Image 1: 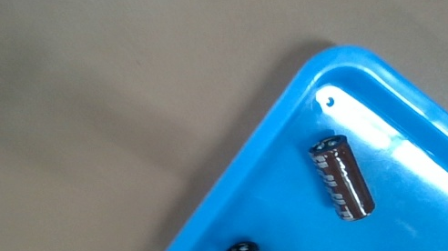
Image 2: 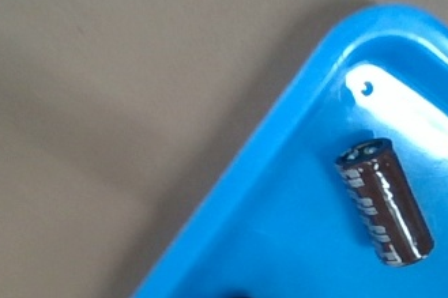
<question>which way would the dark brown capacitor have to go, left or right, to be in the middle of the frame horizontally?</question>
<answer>left</answer>
